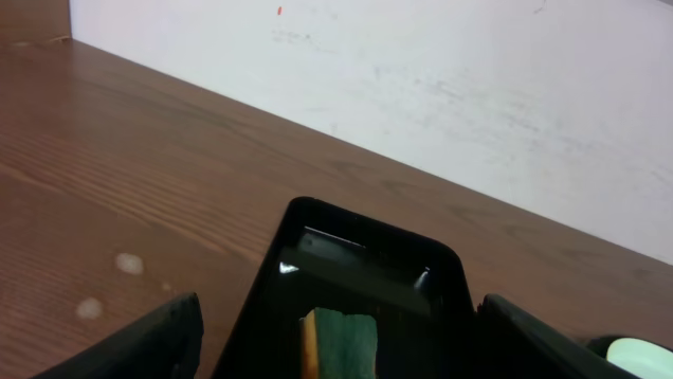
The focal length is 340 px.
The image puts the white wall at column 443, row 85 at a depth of 52.3 centimeters.
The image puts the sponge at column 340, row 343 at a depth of 24.2 centimeters.
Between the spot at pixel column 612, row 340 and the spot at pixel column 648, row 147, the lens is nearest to the spot at pixel column 612, row 340.
